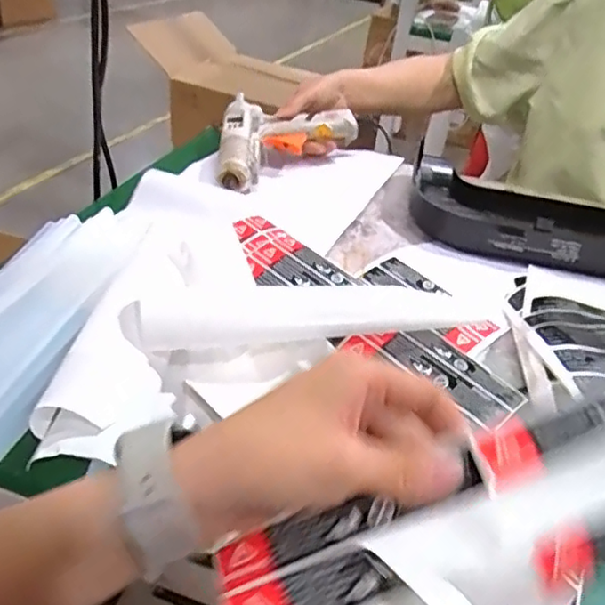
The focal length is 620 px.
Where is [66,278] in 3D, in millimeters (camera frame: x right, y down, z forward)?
(-185, -19, 484)

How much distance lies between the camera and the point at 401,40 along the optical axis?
5.516ft

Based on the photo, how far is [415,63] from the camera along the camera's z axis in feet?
2.884

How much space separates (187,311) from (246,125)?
0.382m

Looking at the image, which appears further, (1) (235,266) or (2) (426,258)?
(2) (426,258)

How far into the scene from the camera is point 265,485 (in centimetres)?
23.2

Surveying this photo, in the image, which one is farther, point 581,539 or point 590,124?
point 590,124

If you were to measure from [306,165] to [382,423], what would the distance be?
54.1 centimetres

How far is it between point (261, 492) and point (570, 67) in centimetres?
80.5

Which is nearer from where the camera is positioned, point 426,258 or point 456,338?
point 456,338

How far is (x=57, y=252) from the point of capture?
516 millimetres

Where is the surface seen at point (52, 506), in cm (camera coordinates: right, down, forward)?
(-10.2, 8.3, 25.2)

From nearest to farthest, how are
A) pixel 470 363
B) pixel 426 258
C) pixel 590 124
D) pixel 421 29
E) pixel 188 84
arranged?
pixel 470 363 < pixel 426 258 < pixel 590 124 < pixel 421 29 < pixel 188 84

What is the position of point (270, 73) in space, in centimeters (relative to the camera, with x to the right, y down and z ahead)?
(-12.2, -88.6, 238.7)

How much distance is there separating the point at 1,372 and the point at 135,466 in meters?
0.193

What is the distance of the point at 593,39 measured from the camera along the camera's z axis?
2.613 ft

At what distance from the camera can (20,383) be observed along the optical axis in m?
0.392

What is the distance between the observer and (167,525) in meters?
0.233

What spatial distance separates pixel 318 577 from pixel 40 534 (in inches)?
4.42

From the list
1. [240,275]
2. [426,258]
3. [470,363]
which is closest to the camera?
[470,363]

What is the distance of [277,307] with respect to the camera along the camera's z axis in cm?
44.3

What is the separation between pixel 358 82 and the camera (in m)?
0.824

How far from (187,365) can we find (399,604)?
0.251 metres
